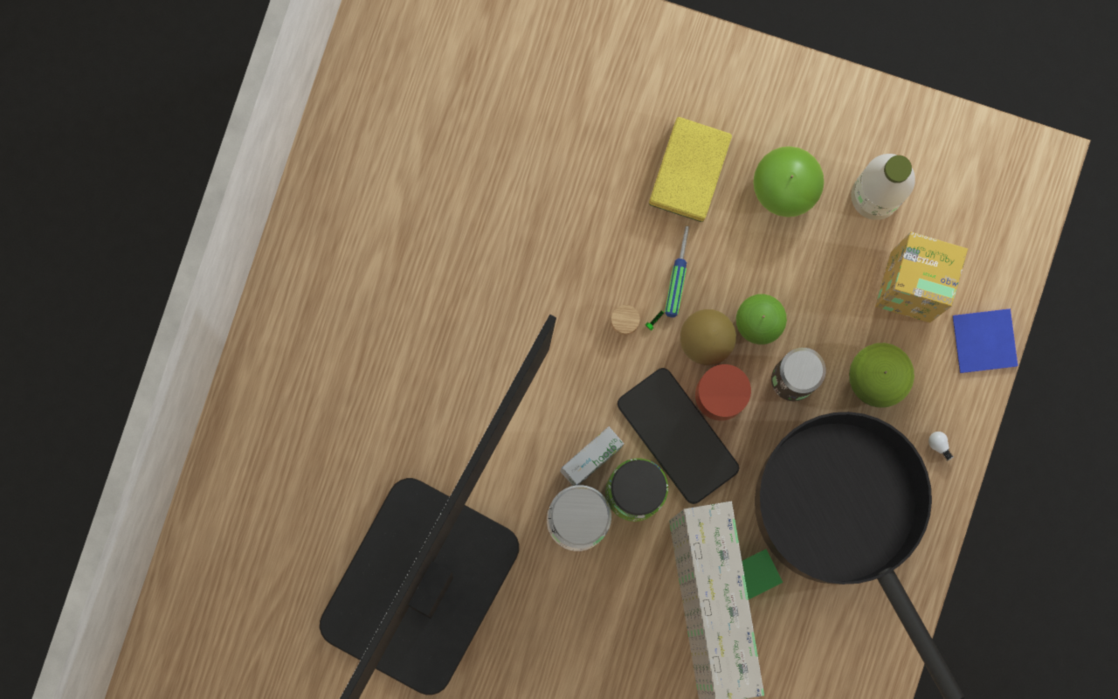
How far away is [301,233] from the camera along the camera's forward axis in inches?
167.51

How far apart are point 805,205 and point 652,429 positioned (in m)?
0.321

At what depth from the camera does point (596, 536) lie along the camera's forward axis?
4117 millimetres

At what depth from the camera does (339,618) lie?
13.795 ft

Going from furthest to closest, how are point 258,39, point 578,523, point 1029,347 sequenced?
point 1029,347, point 578,523, point 258,39

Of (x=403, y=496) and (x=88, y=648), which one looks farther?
(x=403, y=496)

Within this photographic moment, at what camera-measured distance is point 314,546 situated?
422.2 cm

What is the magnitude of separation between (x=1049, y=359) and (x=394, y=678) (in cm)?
133.4

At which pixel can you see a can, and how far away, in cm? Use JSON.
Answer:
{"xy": [798, 374], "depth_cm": 411.9}

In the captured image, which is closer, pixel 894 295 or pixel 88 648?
pixel 88 648

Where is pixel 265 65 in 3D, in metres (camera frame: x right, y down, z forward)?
(-0.307, -0.297, 3.738)

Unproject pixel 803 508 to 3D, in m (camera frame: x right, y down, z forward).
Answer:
(0.290, 0.188, 4.235)

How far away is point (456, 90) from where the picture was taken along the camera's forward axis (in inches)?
168.29

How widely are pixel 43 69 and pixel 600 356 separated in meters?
1.243

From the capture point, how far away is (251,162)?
3.888 m

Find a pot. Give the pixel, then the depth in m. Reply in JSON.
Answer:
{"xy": [851, 513], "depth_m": 4.236}

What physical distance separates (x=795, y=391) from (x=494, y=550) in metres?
0.409

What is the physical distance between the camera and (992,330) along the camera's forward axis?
13.968 feet

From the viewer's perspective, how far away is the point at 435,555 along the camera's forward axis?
13.181 ft
